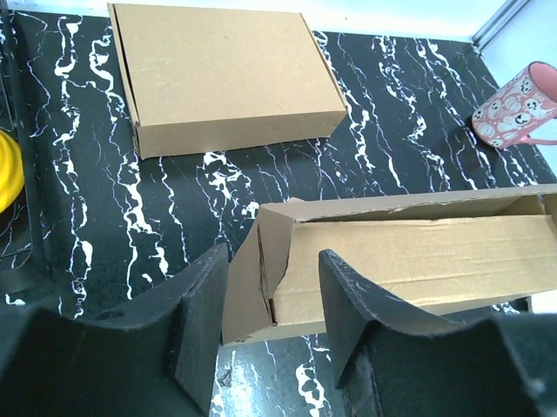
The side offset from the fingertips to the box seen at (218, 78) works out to 7.3 cm to the left.
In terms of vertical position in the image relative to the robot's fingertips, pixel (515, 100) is further up.
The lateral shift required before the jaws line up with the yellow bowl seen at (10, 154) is 25.1 cm to the left.
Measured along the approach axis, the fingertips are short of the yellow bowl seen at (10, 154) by 16.1 cm.
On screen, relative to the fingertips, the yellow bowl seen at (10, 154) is higher.
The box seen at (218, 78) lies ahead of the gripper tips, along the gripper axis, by 29.4 cm.
